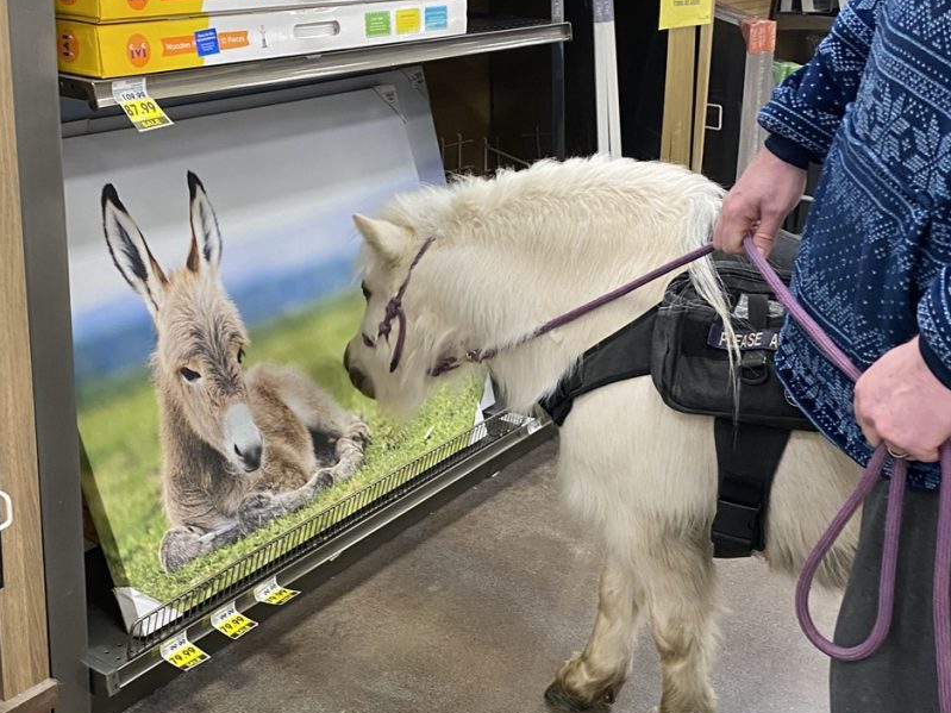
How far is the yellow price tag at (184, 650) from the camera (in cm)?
207.2
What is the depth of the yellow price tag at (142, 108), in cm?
174.7
